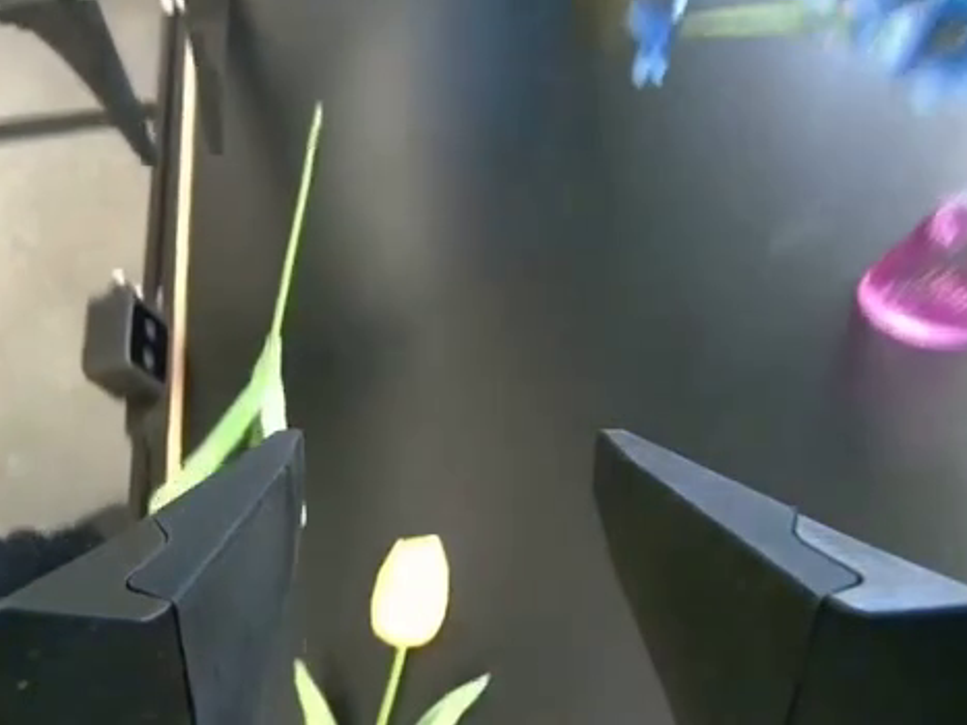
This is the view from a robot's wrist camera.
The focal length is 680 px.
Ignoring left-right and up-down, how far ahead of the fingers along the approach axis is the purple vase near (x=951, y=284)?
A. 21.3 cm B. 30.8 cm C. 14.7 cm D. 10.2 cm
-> A
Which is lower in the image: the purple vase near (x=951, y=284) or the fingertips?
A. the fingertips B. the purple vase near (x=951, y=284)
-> A
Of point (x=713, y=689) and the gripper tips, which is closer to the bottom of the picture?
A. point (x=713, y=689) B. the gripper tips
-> A
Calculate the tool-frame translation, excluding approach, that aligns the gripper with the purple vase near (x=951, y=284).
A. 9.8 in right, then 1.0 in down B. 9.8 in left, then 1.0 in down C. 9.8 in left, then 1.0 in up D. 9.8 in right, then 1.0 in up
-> A
